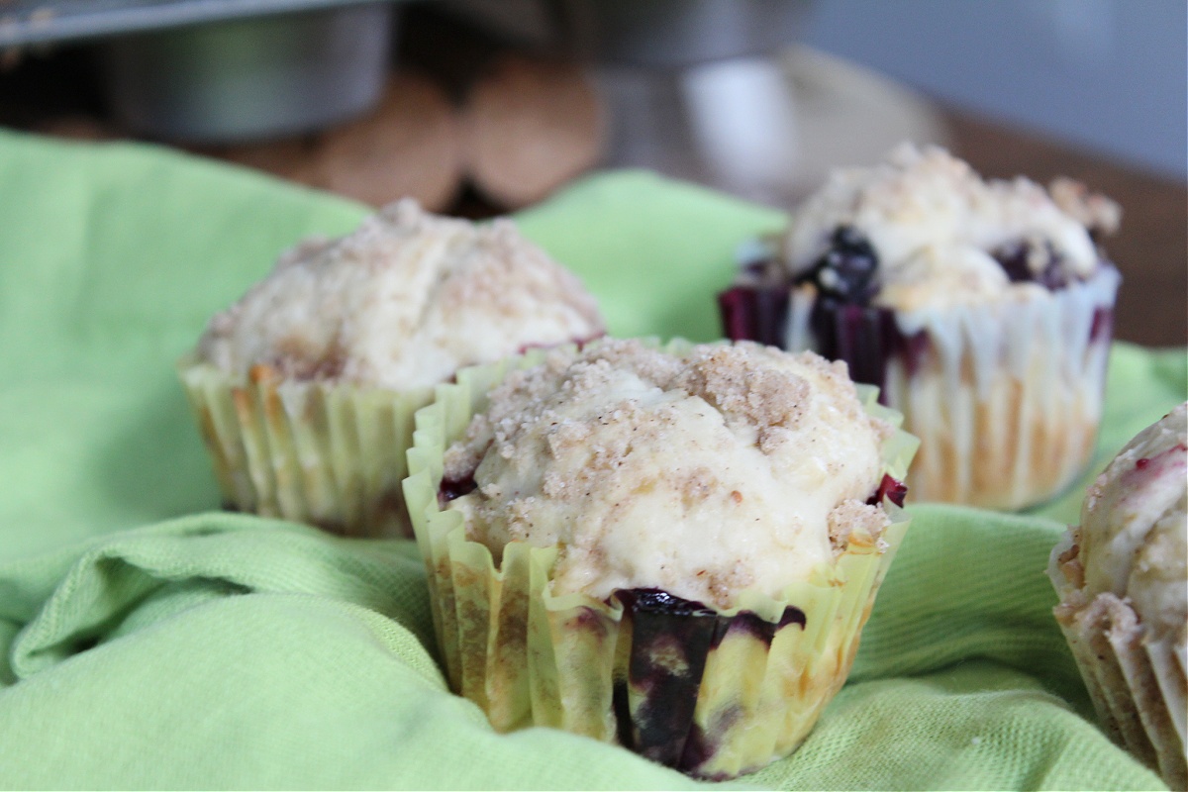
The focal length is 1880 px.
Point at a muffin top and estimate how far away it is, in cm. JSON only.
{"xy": [673, 468], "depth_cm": 25.9}
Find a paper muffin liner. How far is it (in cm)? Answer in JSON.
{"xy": [634, 642], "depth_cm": 25.3}
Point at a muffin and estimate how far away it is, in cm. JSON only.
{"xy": [658, 543], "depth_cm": 25.3}
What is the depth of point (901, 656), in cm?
28.7
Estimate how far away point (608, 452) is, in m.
0.262
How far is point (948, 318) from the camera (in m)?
0.341
